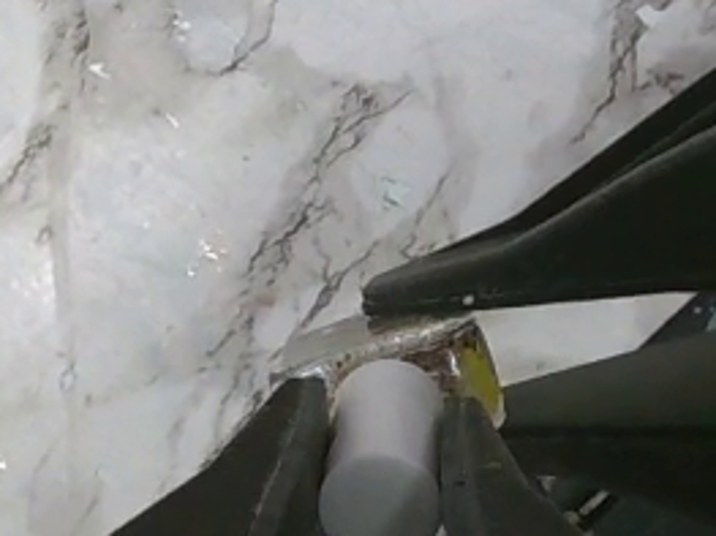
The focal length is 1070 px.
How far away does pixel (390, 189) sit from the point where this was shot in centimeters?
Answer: 32.3
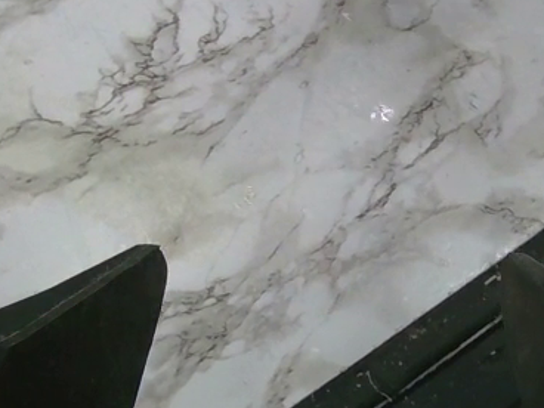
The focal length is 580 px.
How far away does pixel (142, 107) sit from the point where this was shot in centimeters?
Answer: 34.0
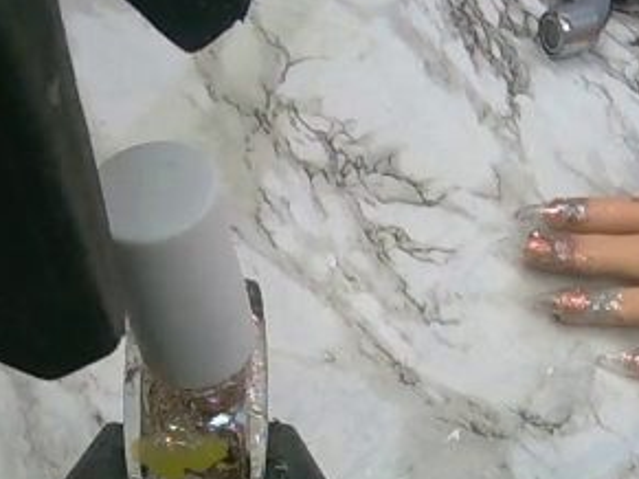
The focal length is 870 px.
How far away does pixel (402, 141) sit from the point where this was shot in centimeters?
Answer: 37.6
